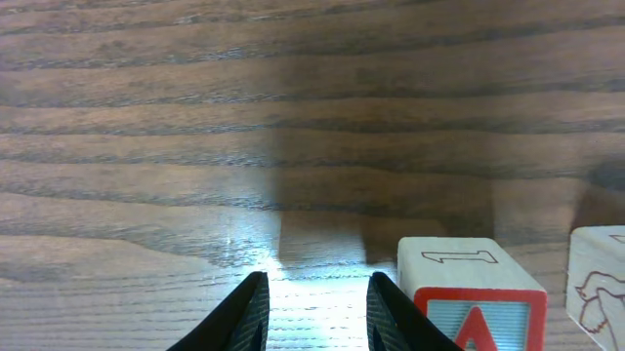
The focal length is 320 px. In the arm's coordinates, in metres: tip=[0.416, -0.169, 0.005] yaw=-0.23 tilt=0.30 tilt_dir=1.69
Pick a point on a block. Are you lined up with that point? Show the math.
Block: pixel (471, 302)
Where the gripper would land: (316, 268)
Offset right in the image ≈ 0.039 m
Offset up in the image ≈ 0.007 m, after correcting for the viewing angle (in raw pixels, the point is below the landing spot)
Image right, in the arm's axes = (cos(yaw), sin(yaw)) = (cos(-0.23), sin(-0.23)) = (0.974, -0.228)
Image up, in the arm's axes = (-sin(yaw), cos(yaw)) = (0.228, 0.974)
Move = offset right × image right + offset up × image up = 0.039 × (0.974, -0.228) + 0.007 × (0.228, 0.974) = (0.040, -0.002) m
Goal = tip + move = (0.416, -0.169) + (0.040, -0.002) = (0.456, -0.171) m
Distance to move = √(0.040² + (-0.002)²) = 0.040 m
Lined up (within 0.02 m)? 0.040 ≥ 0.02, so no
